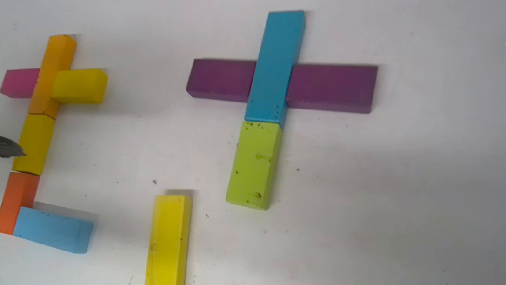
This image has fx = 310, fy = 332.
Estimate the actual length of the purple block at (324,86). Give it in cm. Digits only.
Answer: 5.9
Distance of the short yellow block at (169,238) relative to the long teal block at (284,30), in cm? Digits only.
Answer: 18.2
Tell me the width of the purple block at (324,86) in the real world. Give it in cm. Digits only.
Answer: 3.3
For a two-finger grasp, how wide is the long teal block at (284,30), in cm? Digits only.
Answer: 2.8
